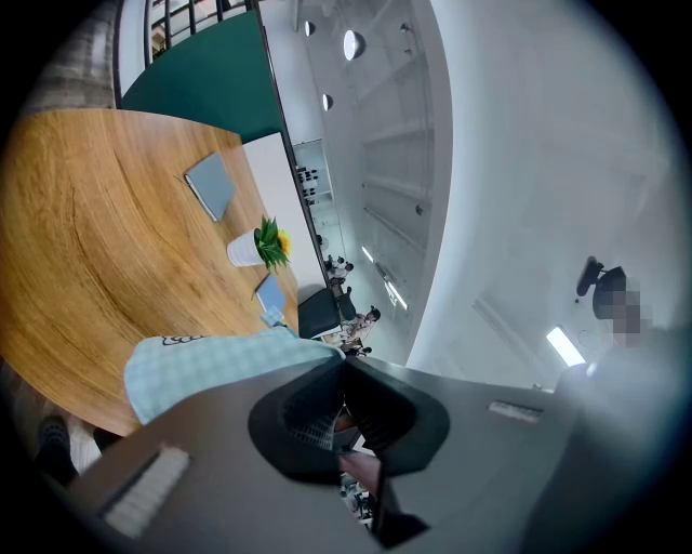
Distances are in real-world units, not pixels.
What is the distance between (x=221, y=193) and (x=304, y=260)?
2.450 ft

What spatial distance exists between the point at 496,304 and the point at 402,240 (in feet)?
8.107

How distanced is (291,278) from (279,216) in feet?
1.319

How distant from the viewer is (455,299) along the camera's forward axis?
2254 mm

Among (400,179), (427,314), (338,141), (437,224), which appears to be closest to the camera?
(437,224)

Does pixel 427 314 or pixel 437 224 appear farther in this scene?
pixel 427 314

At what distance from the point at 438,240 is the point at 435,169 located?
2.268 ft

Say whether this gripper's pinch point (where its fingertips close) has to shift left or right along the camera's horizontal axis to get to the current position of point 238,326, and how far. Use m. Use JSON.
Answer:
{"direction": "left", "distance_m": 0.286}

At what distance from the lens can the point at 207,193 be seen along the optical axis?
1.072 feet

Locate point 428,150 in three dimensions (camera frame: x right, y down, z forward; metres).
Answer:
(1.495, -2.197, 2.330)

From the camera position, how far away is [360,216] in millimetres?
5551

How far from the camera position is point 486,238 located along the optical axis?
1.628m

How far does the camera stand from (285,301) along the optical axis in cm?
82.3

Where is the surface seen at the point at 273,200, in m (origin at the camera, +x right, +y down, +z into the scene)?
(-0.407, -0.413, 0.837)

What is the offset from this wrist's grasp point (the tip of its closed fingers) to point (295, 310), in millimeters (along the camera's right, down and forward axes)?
(-307, 168, 847)

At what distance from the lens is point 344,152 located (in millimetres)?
4523

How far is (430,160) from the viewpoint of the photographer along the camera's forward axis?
237.5 centimetres

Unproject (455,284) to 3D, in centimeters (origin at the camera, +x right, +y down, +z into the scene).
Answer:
(152.5, 14.3, 200.1)

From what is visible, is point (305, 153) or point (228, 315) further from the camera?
point (305, 153)

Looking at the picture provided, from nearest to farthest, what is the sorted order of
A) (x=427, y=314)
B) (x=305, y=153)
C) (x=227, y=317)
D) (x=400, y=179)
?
(x=227, y=317), (x=427, y=314), (x=400, y=179), (x=305, y=153)

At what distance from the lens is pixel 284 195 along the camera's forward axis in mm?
839

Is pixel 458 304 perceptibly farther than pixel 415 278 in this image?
No

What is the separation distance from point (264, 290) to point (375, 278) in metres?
5.185

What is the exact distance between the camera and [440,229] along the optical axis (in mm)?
1446

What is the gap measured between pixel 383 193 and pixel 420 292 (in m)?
3.241

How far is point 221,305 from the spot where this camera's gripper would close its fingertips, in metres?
0.373

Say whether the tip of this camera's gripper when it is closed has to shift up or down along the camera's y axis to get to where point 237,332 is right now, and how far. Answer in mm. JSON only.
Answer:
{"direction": "down", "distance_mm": 97}
